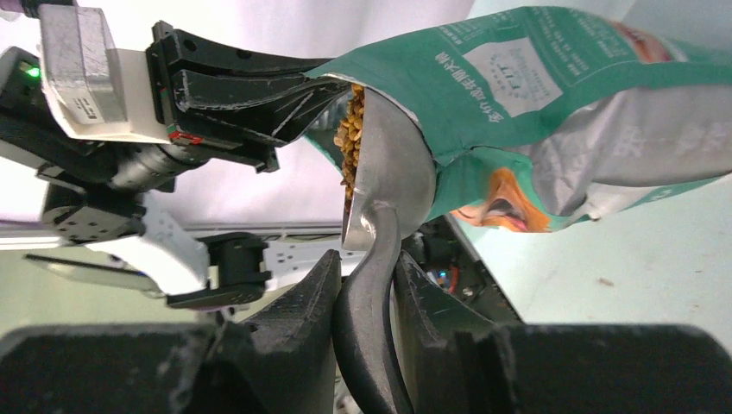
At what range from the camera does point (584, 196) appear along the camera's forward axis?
247 mm

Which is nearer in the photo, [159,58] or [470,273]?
[159,58]

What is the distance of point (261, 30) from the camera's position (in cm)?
62.1

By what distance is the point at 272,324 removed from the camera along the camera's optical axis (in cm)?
7.4

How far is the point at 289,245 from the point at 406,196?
0.433 m

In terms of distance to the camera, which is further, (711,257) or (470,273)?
(470,273)

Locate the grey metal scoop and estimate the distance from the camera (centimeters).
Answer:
[388,168], 16.1 centimeters

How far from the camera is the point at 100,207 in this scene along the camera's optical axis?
0.964 ft

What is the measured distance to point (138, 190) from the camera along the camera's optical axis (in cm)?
30.7

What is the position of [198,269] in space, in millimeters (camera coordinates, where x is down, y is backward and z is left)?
(78, -467, 216)

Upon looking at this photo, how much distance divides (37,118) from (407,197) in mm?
232

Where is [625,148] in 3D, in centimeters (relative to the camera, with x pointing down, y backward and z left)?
(-4.0, -24.8, -17.3)

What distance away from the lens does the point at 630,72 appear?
23.7 cm

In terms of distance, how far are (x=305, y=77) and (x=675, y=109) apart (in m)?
0.251

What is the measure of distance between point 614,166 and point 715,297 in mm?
221

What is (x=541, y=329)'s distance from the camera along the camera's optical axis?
34 mm

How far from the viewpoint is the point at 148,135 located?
0.706ft

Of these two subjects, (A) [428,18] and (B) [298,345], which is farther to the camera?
(A) [428,18]
